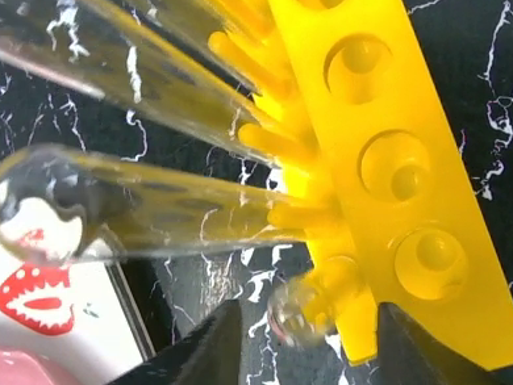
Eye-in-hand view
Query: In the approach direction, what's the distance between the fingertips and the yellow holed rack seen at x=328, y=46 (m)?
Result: ~0.067 m
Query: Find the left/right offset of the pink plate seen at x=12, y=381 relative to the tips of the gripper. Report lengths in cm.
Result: Left by 16.8 cm
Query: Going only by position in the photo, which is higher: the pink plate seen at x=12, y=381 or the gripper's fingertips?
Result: The gripper's fingertips
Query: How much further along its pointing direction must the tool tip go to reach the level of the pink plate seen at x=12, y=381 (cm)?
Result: ~4.6 cm
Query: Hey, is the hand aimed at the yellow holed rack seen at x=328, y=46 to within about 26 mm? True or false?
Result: False
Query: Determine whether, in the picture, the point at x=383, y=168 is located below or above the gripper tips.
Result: Above
